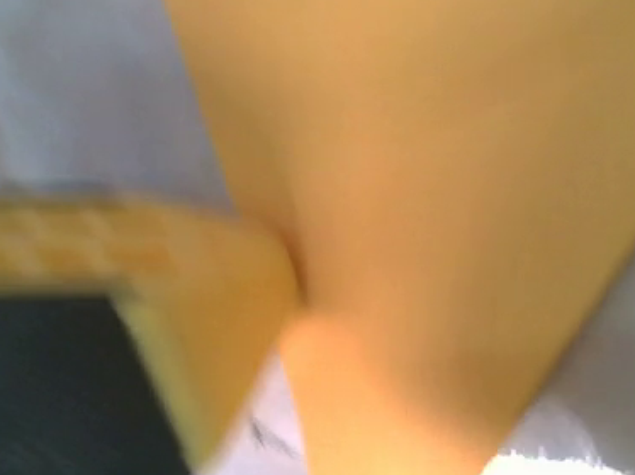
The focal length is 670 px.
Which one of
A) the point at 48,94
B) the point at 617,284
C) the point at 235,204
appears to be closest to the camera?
the point at 617,284

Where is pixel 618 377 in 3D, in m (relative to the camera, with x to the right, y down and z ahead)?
(0.042, 0.019, 0.093)

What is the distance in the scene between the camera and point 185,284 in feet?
0.335

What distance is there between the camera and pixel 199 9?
130mm

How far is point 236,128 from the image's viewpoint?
130 millimetres

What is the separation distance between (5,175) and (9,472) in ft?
0.442

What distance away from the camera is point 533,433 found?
10.3cm

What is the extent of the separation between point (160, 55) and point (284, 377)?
0.235 ft

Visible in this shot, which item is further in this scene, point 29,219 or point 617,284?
point 29,219

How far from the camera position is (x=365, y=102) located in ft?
0.363

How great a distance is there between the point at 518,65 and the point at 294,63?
40 millimetres

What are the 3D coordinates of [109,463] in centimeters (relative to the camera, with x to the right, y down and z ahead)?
(-2.8, 3.1, 8.7)

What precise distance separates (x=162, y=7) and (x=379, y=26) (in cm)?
5.3

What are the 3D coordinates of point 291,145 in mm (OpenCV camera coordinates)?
(-5, -17, 122)

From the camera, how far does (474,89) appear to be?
98mm

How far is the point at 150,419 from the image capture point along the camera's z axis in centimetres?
9.1

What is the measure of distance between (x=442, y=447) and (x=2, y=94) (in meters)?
0.151

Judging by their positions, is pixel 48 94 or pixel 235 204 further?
pixel 48 94

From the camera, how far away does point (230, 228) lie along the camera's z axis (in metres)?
0.123

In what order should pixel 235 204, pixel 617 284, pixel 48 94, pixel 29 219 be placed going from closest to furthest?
pixel 617 284, pixel 29 219, pixel 235 204, pixel 48 94

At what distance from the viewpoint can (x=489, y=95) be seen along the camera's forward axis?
9.7 centimetres

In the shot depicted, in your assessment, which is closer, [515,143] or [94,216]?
[515,143]
